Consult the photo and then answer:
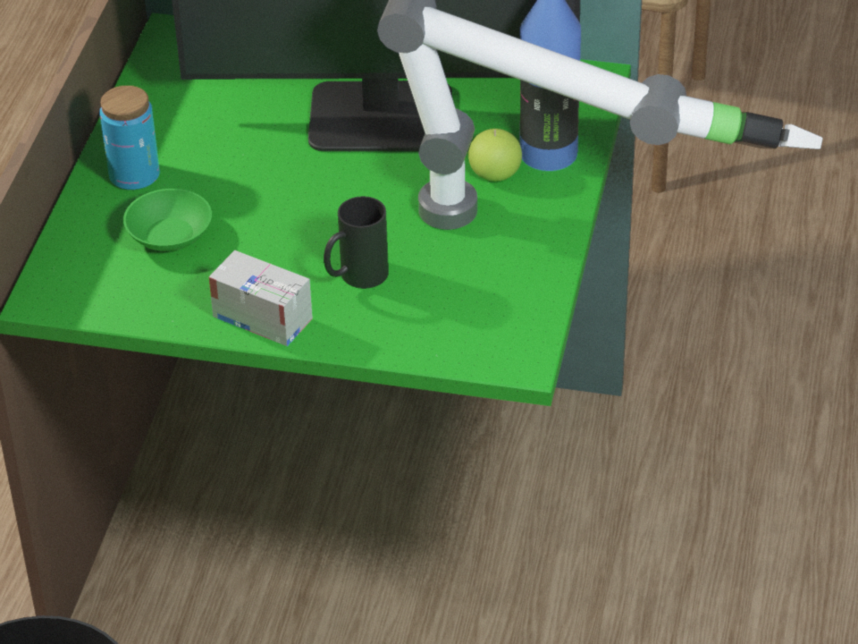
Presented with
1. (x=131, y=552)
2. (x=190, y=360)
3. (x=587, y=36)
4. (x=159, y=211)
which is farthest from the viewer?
(x=190, y=360)

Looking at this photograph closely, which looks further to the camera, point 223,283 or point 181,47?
point 181,47

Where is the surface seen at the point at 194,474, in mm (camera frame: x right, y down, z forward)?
(-410, 266, 4175)

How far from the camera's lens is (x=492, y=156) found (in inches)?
139.37

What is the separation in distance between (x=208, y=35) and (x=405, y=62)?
40.2 cm

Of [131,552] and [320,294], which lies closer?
[320,294]

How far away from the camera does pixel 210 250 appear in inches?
137.29

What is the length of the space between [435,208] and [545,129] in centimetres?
21.3

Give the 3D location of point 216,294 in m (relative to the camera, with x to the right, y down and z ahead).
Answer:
(-0.297, -0.038, 3.345)

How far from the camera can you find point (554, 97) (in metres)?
3.514

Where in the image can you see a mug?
[360, 243]

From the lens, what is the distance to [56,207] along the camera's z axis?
356.6cm

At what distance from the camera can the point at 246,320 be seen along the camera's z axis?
334.6cm

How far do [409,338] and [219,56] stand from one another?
59.2 centimetres

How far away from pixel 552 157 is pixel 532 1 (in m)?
0.236

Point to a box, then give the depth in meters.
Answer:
(260, 298), 3.298 meters

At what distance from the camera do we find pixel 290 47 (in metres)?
3.617

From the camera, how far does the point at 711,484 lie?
162.74 inches

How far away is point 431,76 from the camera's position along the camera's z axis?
3353 millimetres
